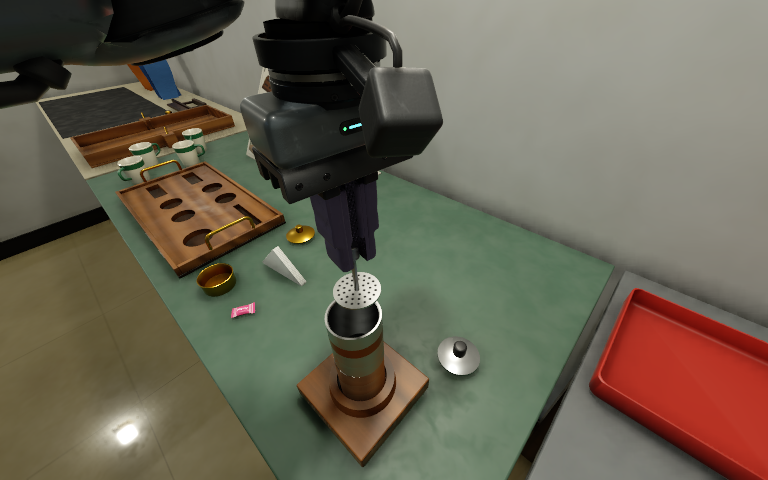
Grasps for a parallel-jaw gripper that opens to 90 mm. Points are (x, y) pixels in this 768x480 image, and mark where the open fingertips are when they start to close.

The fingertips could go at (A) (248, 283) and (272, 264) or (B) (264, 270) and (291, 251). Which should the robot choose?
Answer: B

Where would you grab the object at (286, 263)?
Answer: [[269, 273], [292, 252]]

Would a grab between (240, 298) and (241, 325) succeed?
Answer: Yes

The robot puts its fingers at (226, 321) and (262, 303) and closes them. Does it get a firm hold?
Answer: Yes

